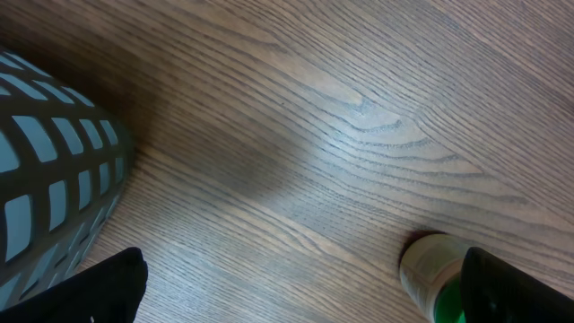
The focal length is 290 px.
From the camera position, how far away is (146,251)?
25.3cm

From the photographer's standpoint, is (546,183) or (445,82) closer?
(445,82)

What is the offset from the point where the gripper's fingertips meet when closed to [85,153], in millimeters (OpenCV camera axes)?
(-101, -38, 50)

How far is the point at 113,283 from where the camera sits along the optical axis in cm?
7.5

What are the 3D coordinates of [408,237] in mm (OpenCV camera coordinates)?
(111, 69, 268)

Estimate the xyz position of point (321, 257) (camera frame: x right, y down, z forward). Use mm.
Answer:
(30, 86, 266)

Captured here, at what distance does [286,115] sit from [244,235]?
111mm

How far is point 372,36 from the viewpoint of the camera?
9.22 inches

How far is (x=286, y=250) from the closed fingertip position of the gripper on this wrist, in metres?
0.173

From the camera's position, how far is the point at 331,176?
0.252 meters

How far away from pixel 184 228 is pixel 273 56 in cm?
16.2

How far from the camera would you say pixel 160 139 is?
0.777ft

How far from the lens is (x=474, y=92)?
24.8 centimetres

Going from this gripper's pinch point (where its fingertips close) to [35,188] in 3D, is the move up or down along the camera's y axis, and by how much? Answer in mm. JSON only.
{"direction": "up", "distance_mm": 24}

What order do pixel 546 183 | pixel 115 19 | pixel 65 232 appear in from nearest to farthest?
pixel 65 232 → pixel 115 19 → pixel 546 183

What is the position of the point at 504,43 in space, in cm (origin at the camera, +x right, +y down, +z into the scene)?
(18.2, -10.0, 24.2)

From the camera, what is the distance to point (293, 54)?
9.14 inches

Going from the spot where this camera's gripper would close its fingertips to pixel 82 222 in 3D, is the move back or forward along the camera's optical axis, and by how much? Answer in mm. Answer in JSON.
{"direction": "forward", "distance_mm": 52}

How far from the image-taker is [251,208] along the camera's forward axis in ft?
0.829

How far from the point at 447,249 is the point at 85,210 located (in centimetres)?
24.7

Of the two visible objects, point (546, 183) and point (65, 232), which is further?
point (546, 183)

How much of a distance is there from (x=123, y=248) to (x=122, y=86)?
0.137m

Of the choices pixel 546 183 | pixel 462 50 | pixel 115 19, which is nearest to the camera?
pixel 115 19

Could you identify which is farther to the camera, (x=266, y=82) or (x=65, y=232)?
(x=266, y=82)

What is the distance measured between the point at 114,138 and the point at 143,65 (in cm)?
7.3

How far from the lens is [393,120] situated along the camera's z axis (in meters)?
0.247

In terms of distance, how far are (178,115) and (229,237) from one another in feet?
0.368
